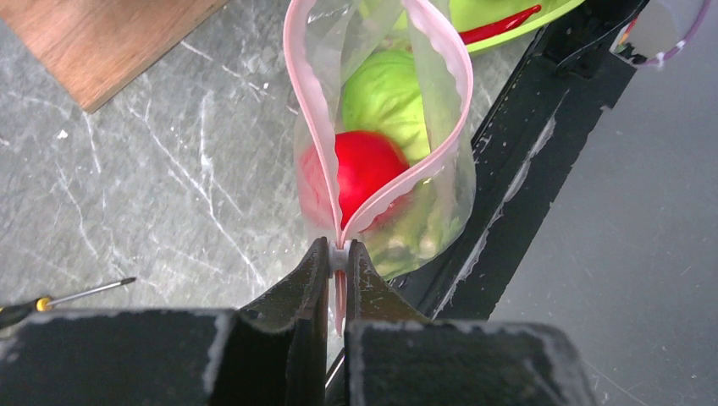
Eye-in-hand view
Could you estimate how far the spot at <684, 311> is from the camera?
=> approximately 17.0 inches
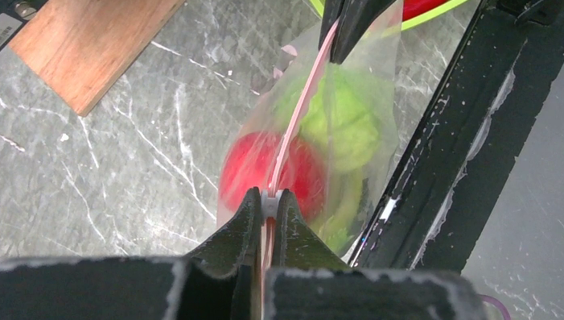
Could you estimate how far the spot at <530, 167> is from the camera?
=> approximately 16.3 inches
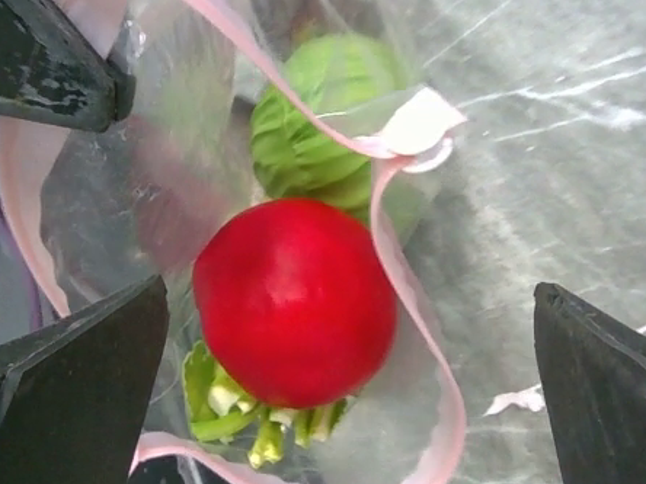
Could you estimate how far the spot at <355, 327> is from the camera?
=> approximately 8.7 inches
